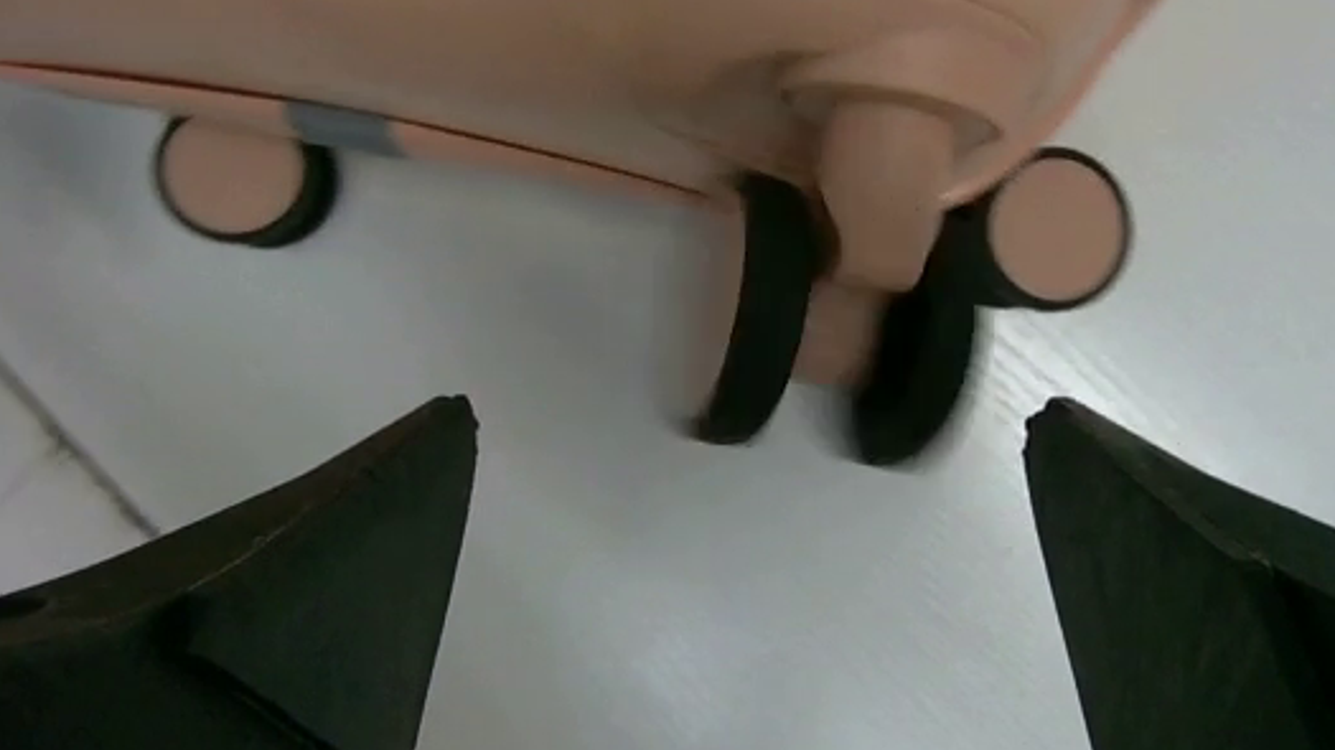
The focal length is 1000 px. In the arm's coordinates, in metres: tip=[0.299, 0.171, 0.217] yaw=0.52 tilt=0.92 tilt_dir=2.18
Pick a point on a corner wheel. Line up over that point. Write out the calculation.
Corner wheel: at (814, 313)
Spot straight below the gripper: (773, 403)
Error right in the image ≈ 0.007 m
Error up in the image ≈ 0.016 m
Image right, in the arm's axes = (cos(yaw), sin(yaw)) = (cos(0.52), sin(0.52)) = (0.868, 0.497)
Image up, in the arm's axes = (-sin(yaw), cos(yaw)) = (-0.497, 0.868)
Move = error right × image right + error up × image up = 0.007 × (0.868, 0.497) + 0.016 × (-0.497, 0.868) = (-0.002, 0.017) m
Target = tip + move = (0.299, 0.171) + (-0.002, 0.017) = (0.297, 0.188) m
Length of the move = √((-0.002)² + 0.017²) = 0.017 m
Lined up before moving (within 0.02 m)? 0.017 < 0.02, so yes
